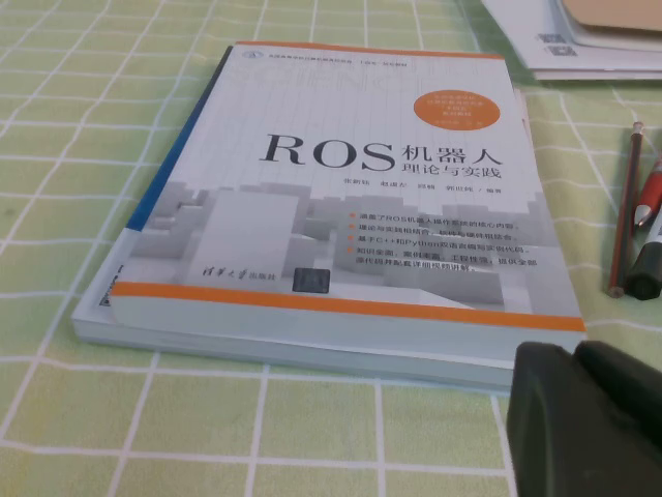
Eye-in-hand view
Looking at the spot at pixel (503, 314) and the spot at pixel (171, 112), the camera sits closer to the spot at pixel (503, 314).
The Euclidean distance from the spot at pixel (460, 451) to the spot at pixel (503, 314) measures 5.6cm.
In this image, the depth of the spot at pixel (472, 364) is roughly 25.3cm.
